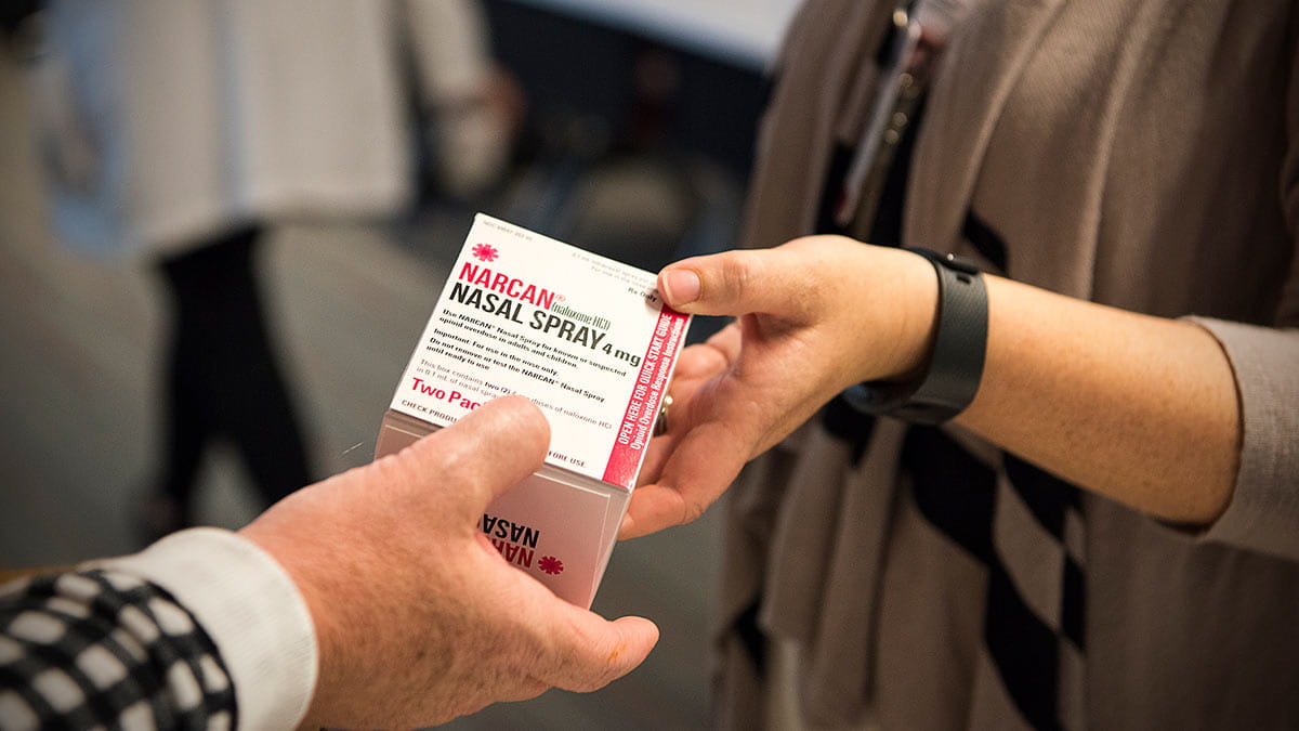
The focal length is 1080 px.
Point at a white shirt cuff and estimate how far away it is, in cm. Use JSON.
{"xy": [239, 616], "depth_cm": 31.2}
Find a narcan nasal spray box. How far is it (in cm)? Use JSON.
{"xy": [561, 369], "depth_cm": 37.6}
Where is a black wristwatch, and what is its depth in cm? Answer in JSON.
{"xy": [944, 355], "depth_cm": 42.1}
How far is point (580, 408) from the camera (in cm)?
37.0
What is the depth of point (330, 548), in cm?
33.4
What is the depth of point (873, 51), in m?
0.50
